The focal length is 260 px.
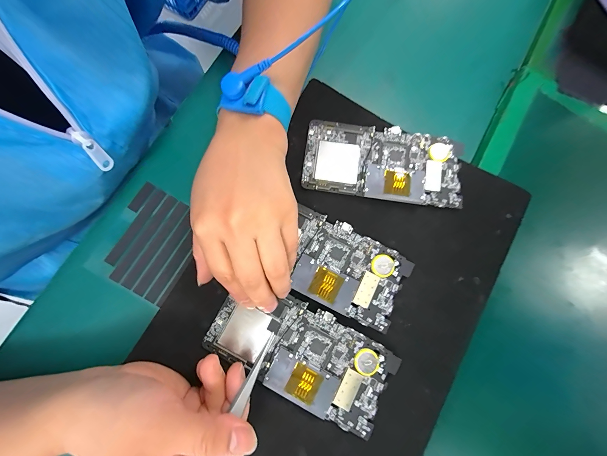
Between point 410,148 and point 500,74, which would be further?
point 500,74

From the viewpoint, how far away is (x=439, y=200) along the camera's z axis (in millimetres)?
255

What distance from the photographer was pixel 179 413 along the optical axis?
0.532ft

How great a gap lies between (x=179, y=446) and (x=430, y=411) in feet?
0.627

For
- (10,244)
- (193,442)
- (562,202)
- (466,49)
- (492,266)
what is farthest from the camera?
(466,49)

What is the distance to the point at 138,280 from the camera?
0.241 m

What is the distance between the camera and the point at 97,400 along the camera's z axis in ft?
0.531

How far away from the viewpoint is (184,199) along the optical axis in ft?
0.834

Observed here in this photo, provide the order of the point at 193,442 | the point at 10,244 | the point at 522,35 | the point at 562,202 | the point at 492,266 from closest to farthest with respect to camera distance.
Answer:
the point at 193,442, the point at 10,244, the point at 492,266, the point at 522,35, the point at 562,202

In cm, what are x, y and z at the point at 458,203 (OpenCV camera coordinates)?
(15.0, -2.4, 25.4)

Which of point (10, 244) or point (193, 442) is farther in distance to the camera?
point (10, 244)

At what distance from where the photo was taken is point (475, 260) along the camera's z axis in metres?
0.249

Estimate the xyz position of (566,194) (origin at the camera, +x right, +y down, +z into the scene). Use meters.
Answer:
(0.506, -0.064, 0.506)

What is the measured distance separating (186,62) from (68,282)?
1.054 feet

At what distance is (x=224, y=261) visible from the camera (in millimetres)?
185

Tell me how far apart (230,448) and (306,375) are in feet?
0.245

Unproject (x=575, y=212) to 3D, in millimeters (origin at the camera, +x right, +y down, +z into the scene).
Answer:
(550, -31, 532)

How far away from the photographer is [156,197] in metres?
0.251

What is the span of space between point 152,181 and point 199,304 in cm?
12.5

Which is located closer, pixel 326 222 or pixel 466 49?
pixel 326 222

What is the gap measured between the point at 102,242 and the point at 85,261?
0.073 ft

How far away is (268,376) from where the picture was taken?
218 mm

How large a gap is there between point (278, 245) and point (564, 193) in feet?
2.030
